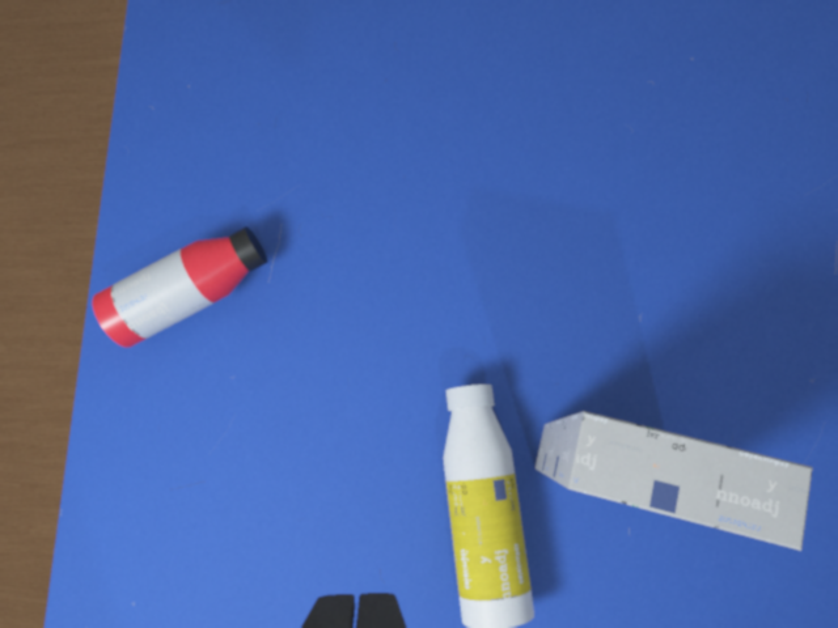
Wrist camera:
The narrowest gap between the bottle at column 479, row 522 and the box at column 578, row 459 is 0.014 meters.
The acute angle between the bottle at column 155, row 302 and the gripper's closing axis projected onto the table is 25°.
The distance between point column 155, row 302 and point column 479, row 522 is 0.260 meters.
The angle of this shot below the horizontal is 76°.
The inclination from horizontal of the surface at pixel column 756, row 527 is 1°.
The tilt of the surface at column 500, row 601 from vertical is 81°.
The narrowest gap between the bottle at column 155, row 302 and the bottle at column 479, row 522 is 0.159 meters.
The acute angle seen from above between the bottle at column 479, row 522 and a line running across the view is 84°.
